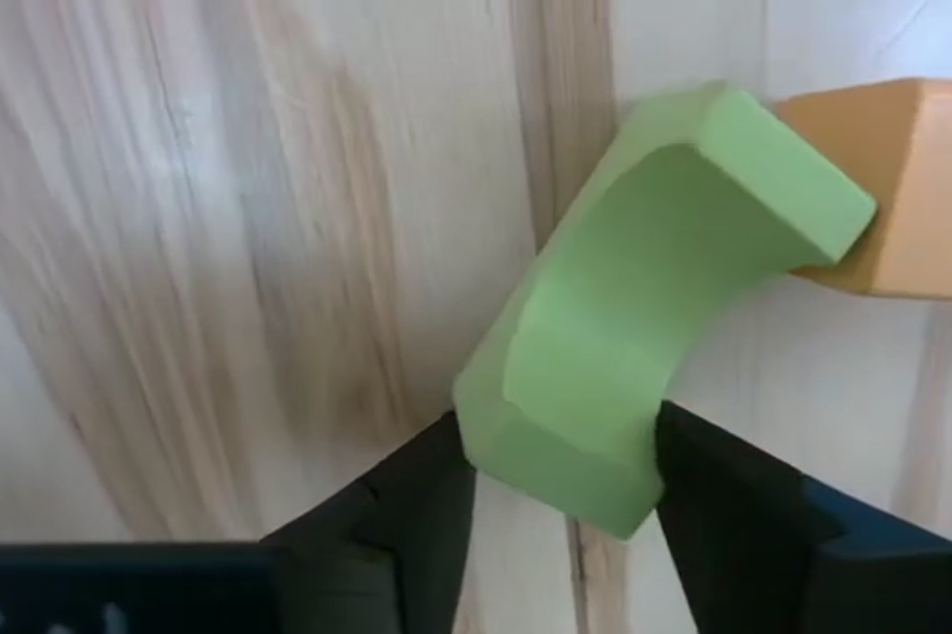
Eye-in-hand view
Measured against the claw, the orange block at pixel column 938, row 188 lies right.
Pointing the fingers straight at the curved yellow-green block at pixel column 644, row 341 calls for a shift of 12 mm to the right and 23 mm up.
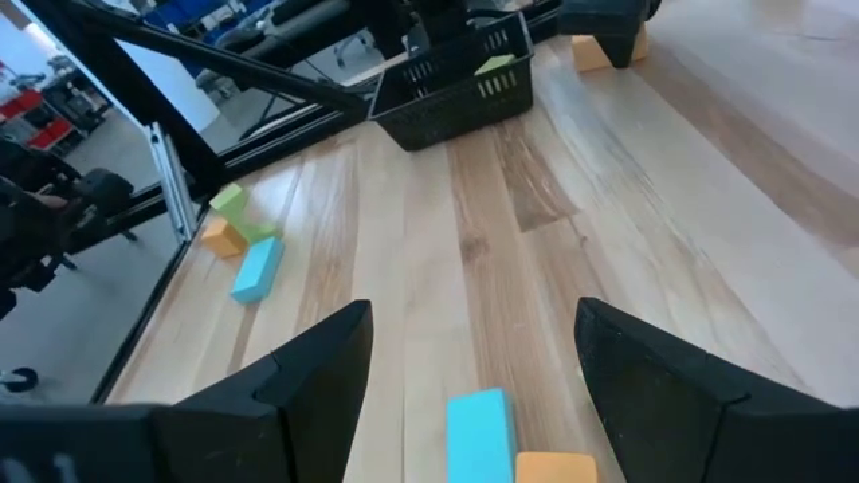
Pointing the fingers straight at the light-blue block at pixel column 478, row 430 calls for a shift of 8 mm to the right and 89 mm down.
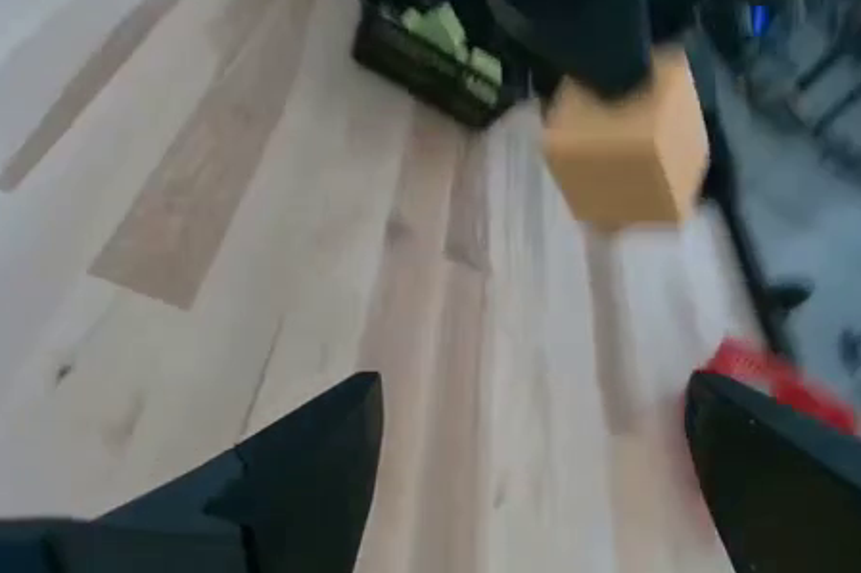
Pointing the fingers straight at the black bin at pixel column 430, row 50 calls for a shift of 50 mm to the left and 64 mm up.
